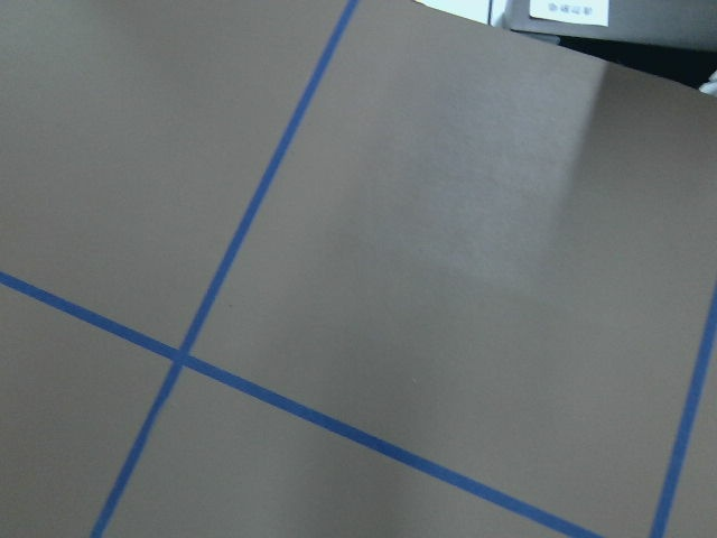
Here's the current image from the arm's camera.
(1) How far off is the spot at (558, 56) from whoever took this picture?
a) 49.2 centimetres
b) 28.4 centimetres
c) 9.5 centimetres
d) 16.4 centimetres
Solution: a) 49.2 centimetres
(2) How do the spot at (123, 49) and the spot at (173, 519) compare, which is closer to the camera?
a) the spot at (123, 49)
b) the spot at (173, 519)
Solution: b) the spot at (173, 519)
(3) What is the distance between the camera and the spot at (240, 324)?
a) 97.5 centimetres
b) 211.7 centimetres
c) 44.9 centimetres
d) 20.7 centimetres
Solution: c) 44.9 centimetres
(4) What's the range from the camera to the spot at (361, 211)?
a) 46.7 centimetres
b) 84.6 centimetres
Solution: a) 46.7 centimetres
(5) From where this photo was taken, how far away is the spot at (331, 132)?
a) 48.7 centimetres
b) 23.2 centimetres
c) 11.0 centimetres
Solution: a) 48.7 centimetres
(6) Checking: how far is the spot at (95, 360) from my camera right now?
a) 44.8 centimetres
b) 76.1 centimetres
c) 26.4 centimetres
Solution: a) 44.8 centimetres
